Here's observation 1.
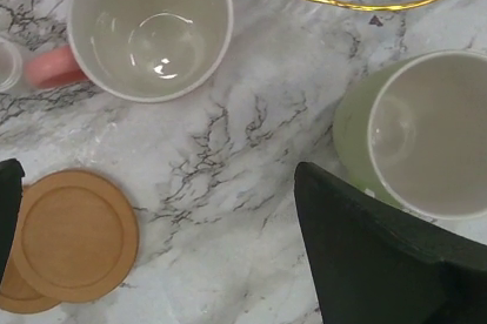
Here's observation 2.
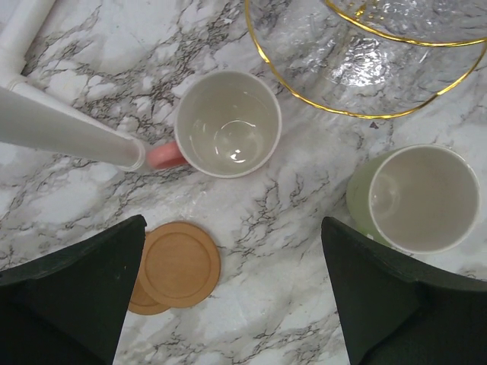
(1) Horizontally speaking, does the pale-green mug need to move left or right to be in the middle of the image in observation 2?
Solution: left
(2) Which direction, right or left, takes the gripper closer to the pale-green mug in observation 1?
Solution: right
